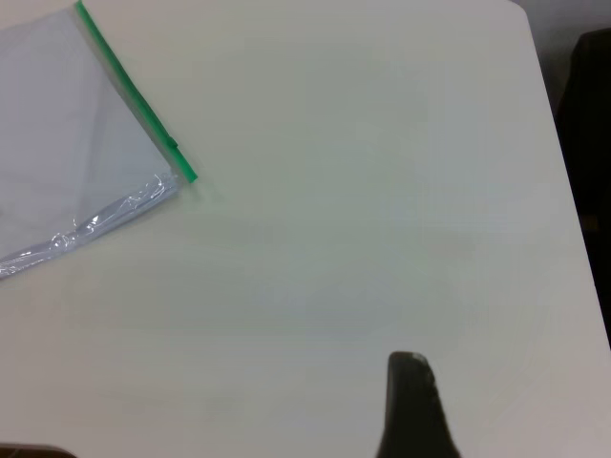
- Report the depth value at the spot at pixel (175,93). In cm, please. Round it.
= 61
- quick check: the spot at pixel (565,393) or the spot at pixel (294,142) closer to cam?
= spot at pixel (565,393)
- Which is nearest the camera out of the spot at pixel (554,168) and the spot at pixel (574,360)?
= spot at pixel (574,360)
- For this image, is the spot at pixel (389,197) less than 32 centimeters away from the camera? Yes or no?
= No.
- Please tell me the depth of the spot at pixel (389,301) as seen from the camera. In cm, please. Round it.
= 51
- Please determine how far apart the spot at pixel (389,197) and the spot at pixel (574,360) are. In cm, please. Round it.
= 21
